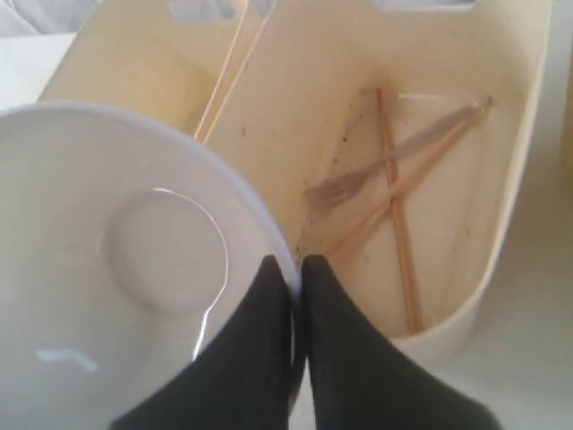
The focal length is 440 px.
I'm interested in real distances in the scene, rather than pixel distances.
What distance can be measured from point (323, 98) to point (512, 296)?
20.6 centimetres

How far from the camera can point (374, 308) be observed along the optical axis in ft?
1.089

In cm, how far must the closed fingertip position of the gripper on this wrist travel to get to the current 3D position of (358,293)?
23.3

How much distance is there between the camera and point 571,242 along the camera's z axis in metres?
0.320

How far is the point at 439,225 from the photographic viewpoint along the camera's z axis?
0.345 meters

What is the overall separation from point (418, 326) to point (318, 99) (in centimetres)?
19.1

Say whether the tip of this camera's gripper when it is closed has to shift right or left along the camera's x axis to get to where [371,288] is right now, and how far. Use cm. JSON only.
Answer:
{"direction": "right", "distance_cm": 6.6}

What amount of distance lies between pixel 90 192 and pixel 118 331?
53mm

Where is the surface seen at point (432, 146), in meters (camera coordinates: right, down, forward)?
(0.125, -0.042, 0.376)

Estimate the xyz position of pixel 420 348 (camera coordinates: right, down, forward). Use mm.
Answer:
(62, 70, 205)

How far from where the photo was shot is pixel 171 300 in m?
0.171

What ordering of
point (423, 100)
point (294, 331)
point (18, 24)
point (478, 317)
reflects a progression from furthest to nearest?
point (18, 24) → point (423, 100) → point (478, 317) → point (294, 331)

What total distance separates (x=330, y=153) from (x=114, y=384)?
0.916ft

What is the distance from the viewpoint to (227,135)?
0.955ft

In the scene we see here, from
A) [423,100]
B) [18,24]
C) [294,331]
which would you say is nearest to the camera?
[294,331]

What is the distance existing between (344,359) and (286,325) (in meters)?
0.025

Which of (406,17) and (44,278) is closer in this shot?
(44,278)

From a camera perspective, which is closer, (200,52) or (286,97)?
(286,97)

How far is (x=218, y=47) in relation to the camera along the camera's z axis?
41.3cm

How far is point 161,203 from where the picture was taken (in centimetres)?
16.0

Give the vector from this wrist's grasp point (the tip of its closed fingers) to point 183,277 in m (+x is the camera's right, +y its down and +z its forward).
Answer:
(-0.038, -0.001, 0.047)

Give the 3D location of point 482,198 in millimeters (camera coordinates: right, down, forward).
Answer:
(151, 2, 342)

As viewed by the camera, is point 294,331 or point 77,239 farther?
point 77,239

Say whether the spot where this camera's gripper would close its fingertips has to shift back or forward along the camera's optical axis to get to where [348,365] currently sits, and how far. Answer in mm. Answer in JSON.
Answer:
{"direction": "back", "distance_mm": 44}

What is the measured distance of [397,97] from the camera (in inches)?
16.07

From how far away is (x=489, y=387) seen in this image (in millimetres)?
293

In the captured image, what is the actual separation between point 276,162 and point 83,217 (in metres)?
0.193
